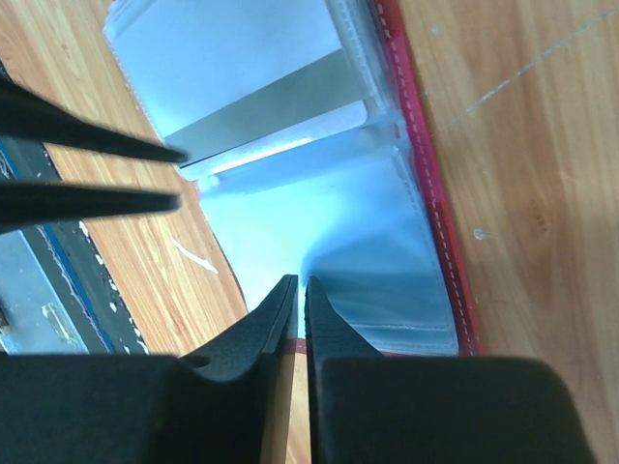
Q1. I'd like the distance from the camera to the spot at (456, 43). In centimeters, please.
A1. 9.5

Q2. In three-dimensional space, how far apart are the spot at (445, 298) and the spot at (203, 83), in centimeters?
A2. 9.8

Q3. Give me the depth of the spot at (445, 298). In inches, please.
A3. 4.7

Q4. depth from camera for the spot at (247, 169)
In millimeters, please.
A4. 144

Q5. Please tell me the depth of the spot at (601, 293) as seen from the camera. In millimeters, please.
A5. 99

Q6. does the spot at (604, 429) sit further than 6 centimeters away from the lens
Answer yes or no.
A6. yes

